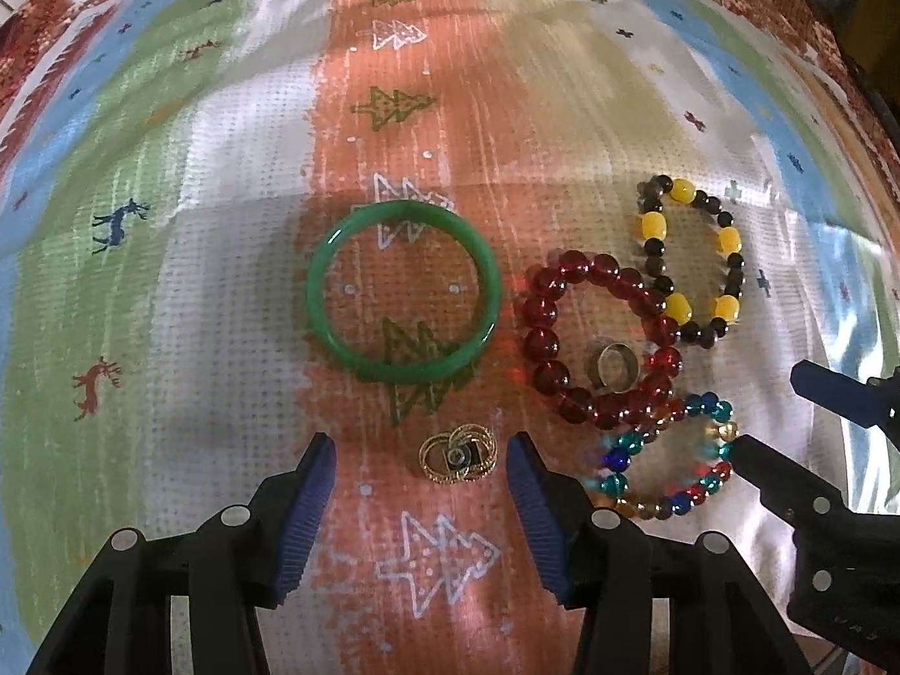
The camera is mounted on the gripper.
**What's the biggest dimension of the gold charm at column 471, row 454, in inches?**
1.0 inches

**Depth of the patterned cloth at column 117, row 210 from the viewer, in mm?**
149 millimeters

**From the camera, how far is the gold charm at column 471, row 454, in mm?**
130 millimeters

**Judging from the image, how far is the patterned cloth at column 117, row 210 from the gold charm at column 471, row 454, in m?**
0.202 meters

